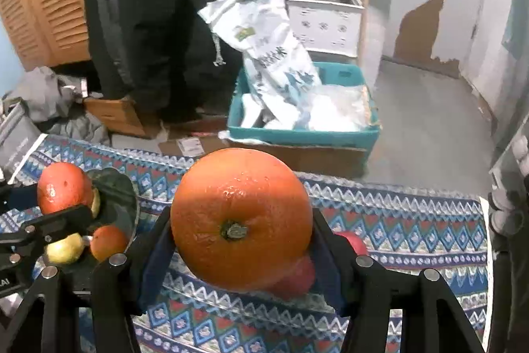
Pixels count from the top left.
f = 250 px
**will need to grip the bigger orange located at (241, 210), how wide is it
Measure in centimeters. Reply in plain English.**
It's about 5.5 cm across.

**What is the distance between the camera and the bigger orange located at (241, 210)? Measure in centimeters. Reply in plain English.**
It's roughly 8.0 cm from the lens.

